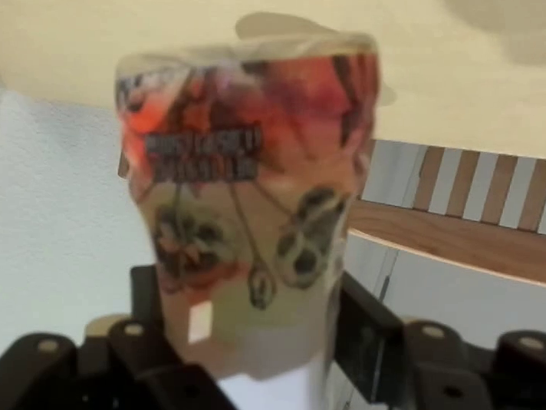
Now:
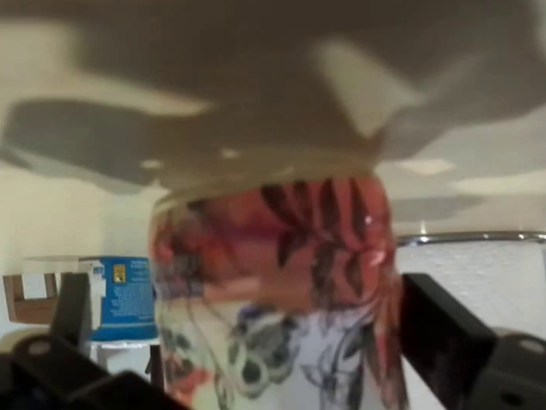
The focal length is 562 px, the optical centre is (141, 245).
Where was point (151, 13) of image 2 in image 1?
out of view
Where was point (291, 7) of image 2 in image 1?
out of view
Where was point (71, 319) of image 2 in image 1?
on the gripper
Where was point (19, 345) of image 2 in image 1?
on the gripper
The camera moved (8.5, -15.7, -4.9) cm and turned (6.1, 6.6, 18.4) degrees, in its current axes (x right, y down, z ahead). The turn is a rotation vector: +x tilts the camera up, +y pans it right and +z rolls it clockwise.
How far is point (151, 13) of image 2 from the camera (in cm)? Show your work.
Match in image 1: out of view, so can't triangulate
Depth by eye ≈ 8.0 cm
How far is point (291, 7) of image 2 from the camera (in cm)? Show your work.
Match in image 1: out of view, so can't triangulate
Depth by eye ≈ 7.9 cm
